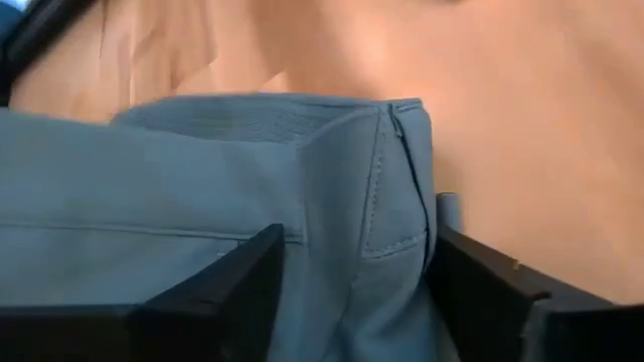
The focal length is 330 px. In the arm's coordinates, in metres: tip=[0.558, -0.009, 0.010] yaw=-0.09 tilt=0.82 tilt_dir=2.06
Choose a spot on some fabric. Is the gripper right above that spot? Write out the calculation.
Fabric: at (382, 201)
Spot straight below the gripper: (359, 236)
Gap right in the image ≈ 0.011 m
Gap up in the image ≈ 0.009 m
Image right, in the arm's axes = (cos(yaw), sin(yaw)) = (cos(-0.09), sin(-0.09)) = (0.996, -0.090)
Image up, in the arm's axes = (-sin(yaw), cos(yaw)) = (0.090, 0.996)
Move = gap right · image right + gap up · image up = 0.011 · (0.996, -0.090) + 0.009 · (0.090, 0.996) = (0.012, 0.008) m
Target = tip + move = (0.558, -0.009) + (0.012, 0.008) = (0.570, -0.001) m
Distance to move = √(0.012² + 0.008²) = 0.014 m
Lined up (within 0.02 m)? 0.014 < 0.02, so yes
